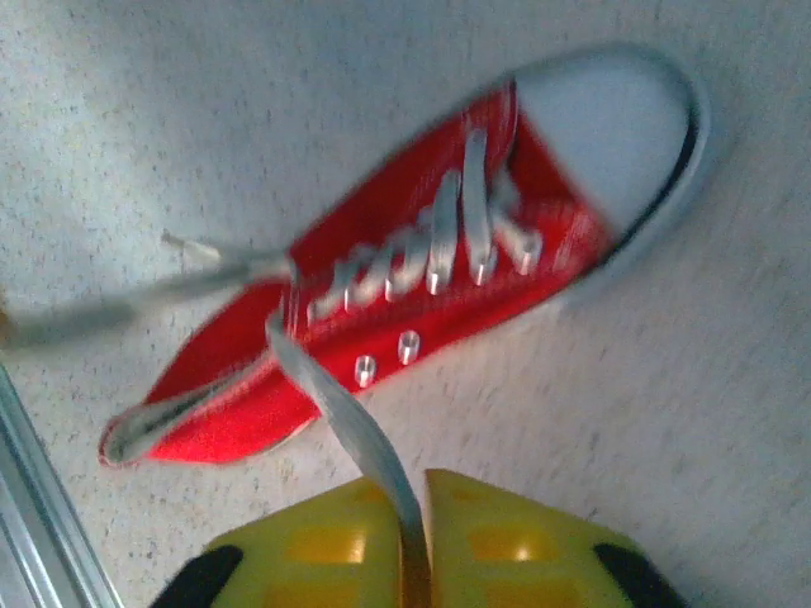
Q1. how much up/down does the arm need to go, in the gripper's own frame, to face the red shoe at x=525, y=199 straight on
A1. 3.0 centimeters up

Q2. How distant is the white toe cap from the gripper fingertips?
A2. 13.4 centimeters

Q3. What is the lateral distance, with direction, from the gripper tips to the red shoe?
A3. 3.9 centimeters right

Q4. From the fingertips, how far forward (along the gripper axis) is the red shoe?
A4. 10.3 centimeters

